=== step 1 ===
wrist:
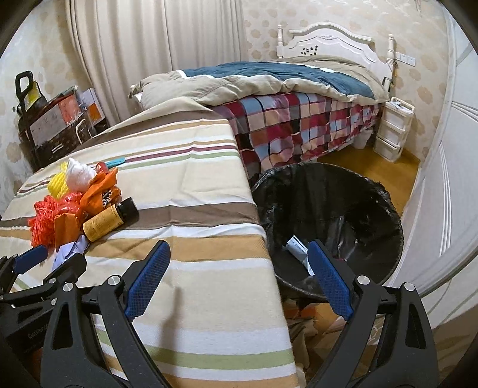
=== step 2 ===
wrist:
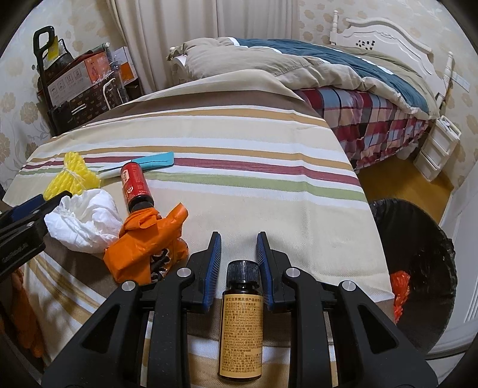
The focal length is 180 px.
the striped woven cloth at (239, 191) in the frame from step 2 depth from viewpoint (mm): 155
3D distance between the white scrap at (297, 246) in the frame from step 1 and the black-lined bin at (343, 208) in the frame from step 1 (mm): 132
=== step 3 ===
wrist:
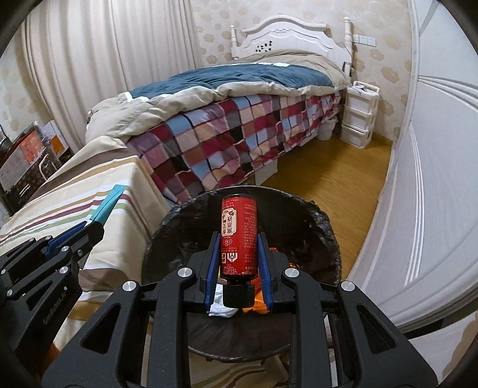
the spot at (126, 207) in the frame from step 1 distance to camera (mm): 166
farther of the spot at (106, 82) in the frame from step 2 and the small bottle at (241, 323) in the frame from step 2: spot at (106, 82) in the frame from step 2
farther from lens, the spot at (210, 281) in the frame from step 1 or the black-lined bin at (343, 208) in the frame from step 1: black-lined bin at (343, 208) in the frame from step 1
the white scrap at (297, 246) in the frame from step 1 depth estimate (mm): 327
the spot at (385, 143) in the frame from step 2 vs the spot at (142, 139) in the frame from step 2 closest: spot at (142, 139) in the frame from step 2
